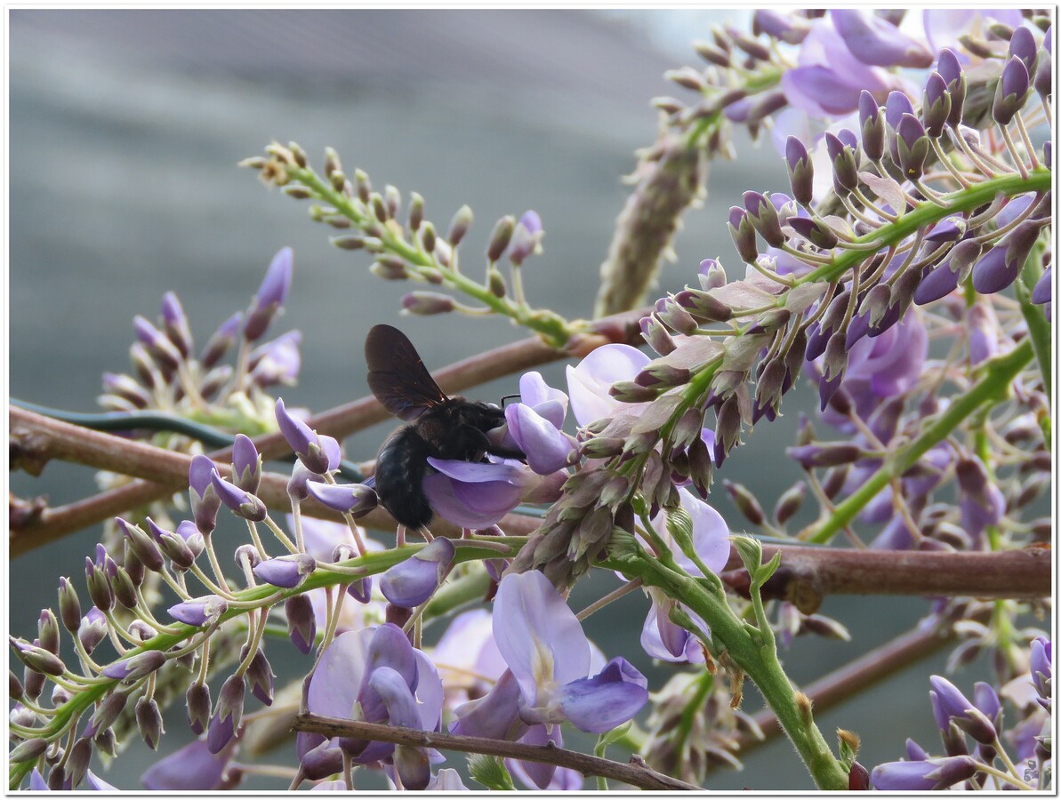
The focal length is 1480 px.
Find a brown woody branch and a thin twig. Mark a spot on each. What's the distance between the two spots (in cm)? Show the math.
Brown woody branch: at (790, 579), depth ≈ 22.3 cm
Thin twig: at (324, 425), depth ≈ 27.5 cm
Offset in the image plane ≈ 8.0 cm
Depth offset = 27.5 − 22.3 = 5.2 cm
Total distance = √(offset in the image plane² + depth offset²) = √(8.0² + 5.2²) = 9.5 cm
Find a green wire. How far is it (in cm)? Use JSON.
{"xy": [157, 423], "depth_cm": 25.4}
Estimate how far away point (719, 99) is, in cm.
26.9
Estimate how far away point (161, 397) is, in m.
0.299
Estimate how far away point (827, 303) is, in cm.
17.8
